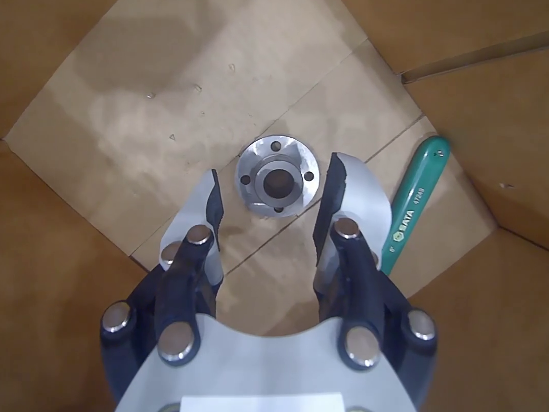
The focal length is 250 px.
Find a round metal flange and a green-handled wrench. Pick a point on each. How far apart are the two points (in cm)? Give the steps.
Round metal flange: at (278, 177), depth ~ 16.2 cm
Green-handled wrench: at (428, 162), depth ~ 16.0 cm
Difference in the image plane ~ 10.1 cm
Depth difference = 16.2 - 16.0 = 0.2 cm
Distance = sqrt(difference in the image plane**2 + depth difference**2) = sqrt(10.1**2 + 0.2**2) = 10.1 cm
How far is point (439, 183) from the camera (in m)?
0.175
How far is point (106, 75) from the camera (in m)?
0.148
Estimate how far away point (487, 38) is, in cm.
8.6
